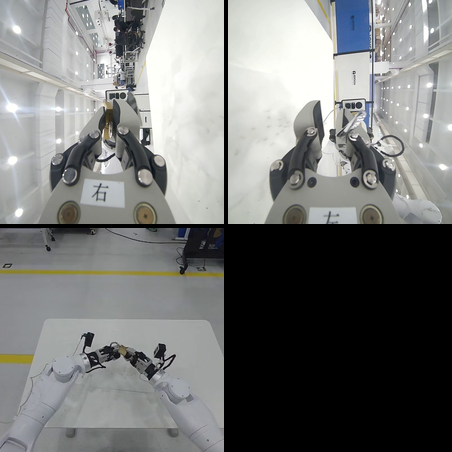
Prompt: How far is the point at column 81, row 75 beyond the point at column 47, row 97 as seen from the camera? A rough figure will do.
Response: 7 ft

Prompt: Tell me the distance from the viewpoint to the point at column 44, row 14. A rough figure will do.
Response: 9 ft

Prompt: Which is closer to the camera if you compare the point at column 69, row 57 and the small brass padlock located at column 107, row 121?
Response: The small brass padlock located at column 107, row 121

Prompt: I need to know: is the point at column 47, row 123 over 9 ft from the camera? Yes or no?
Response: Yes

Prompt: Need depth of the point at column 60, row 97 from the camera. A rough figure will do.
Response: 13 ft

